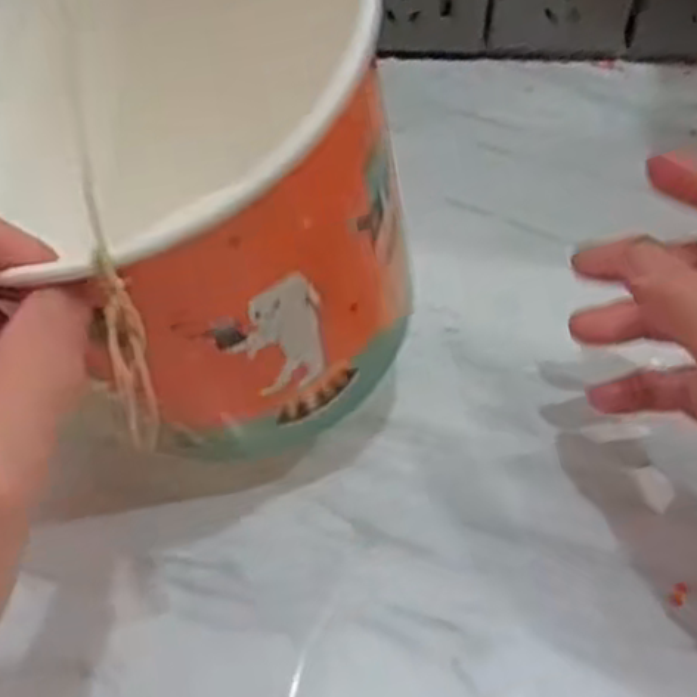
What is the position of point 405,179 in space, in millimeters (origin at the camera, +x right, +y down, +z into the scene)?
(29, -87, 526)

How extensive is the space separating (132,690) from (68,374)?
138 mm

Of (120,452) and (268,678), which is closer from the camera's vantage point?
(268,678)

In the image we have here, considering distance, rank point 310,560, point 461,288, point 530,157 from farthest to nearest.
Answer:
point 530,157 > point 461,288 > point 310,560

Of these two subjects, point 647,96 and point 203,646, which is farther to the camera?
point 647,96

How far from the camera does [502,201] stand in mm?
517

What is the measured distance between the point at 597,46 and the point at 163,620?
0.443 metres

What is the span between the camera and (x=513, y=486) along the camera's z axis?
1.302 ft

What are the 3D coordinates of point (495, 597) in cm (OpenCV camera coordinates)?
(5.1, 8.7, 36.1)

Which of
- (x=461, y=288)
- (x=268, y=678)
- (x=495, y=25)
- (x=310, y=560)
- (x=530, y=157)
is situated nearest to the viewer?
(x=268, y=678)

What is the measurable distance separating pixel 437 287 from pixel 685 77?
0.262m

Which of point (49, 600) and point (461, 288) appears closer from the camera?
point (49, 600)

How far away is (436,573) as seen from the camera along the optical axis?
1.206 feet

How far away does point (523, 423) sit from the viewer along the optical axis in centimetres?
42.0

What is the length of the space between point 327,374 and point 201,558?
0.084m

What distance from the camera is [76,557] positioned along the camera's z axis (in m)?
0.363

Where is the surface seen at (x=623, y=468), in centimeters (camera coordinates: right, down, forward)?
(10.8, 4.7, 40.5)

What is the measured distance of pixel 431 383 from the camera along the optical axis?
0.434m

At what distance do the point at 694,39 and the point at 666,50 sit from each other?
0.017m

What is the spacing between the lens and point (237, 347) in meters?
0.306

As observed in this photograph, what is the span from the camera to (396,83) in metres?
0.603

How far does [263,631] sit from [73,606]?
6.6 cm

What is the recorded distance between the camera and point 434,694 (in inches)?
13.15
